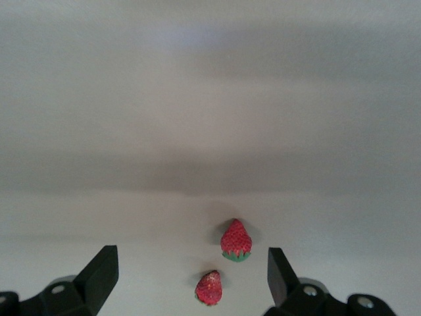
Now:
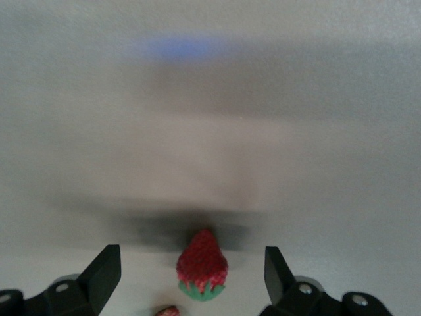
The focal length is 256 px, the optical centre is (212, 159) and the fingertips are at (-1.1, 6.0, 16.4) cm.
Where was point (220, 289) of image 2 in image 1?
[248, 254]
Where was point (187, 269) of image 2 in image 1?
[228, 244]
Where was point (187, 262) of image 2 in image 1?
[227, 240]
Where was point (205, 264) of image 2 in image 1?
[238, 241]
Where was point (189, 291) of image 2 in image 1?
[229, 256]
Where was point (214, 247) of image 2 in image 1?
[243, 230]
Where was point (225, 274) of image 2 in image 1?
[250, 246]
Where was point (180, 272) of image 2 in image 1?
[223, 246]
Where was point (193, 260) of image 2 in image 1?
[231, 238]
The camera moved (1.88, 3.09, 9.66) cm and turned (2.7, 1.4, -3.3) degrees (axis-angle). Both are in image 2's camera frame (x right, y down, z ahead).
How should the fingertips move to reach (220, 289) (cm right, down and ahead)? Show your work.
Match in image 1: (248, 254)
Lens distortion: small, but there's too little parallax to triangulate reliably
Estimated depth ≈ 14.8 cm
Right of the camera = (x - centre x) · depth / focal length = (220 - 212) · 14.8 / 256 = 0.5 cm
Down from the camera = (y - centre y) · depth / focal length = (289 - 159) · 14.8 / 256 = 7.5 cm
Offset = (right, down, depth) - fingertips = (0.5, 7.5, 14.8) - (-1.1, 6.0, 16.4) = (1.6, 1.5, -1.6) cm
If I closed now, would that point be between the fingertips? maybe
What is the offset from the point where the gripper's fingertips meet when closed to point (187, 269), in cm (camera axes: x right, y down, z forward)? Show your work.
Match in image 1: (228, 244)
Lens distortion: small
Without the rotation = (228, 244) rotated by (-2.7, -1.4, 3.3) degrees = (217, 258)
Shift in x = 217 - 187 = 30 px
Pixels from centre = 217 - 212 = 5 px
Depth = (focal length · move right - pixels from centre · move ahead) / shift = (256 · 1.88 - 5 · 9.66) / 30 = (481.28 - 48.3) / 30 = 432.98 / 30 = 14.4 cm
Right of the camera = (x - centre x) · depth / focal length = (187 - 212) · 14.4 / 256 = -1.4 cm
Down from the camera = (y - centre y) · depth / focal length = (269 - 159) · 14.4 / 256 = 6.2 cm
Offset = (right, down, depth) - fingertips = (-1.4, 6.2, 14.4) - (-1.1, 6.0, 16.4) = (-0.3, 0.2, -2.0) cm
If I closed now, would that point be between the fingertips? yes
